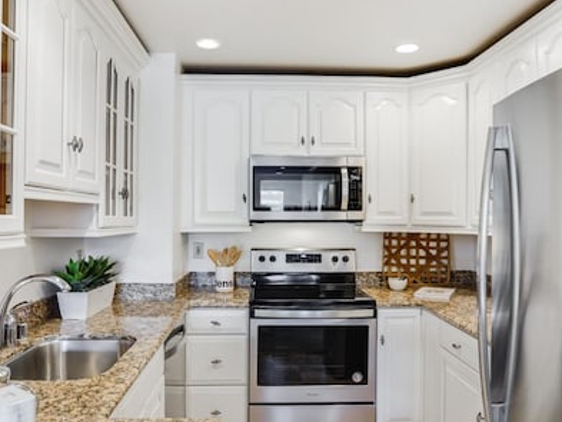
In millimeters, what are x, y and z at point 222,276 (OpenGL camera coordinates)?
(-389, -438, -3149)

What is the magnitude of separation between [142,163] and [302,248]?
1240mm

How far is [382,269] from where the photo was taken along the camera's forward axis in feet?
11.3

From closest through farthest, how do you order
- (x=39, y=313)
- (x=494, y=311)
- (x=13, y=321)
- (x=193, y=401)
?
(x=494, y=311) → (x=13, y=321) → (x=39, y=313) → (x=193, y=401)

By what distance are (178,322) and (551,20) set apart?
86.1 inches

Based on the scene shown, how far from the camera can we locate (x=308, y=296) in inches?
121

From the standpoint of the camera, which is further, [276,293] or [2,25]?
[276,293]

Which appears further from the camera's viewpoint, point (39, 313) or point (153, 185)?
point (153, 185)

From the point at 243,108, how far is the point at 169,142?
560 mm

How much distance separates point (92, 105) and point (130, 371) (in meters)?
1.09

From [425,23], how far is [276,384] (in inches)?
82.6

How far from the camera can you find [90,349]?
1.96m

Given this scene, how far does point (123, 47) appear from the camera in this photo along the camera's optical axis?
2.41 metres

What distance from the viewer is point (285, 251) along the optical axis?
3.30 metres

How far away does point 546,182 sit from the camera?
105 cm

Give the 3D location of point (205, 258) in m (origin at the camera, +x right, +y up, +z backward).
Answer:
(-0.54, -0.34, -3.36)

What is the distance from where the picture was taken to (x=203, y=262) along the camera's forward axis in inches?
132

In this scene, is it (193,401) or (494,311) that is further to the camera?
(193,401)

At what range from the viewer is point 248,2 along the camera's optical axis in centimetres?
219

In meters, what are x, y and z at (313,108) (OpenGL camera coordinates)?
(0.21, 0.67, -3.13)

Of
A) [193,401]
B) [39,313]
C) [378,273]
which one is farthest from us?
[378,273]

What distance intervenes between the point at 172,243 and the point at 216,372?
2.60 ft

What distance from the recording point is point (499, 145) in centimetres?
122
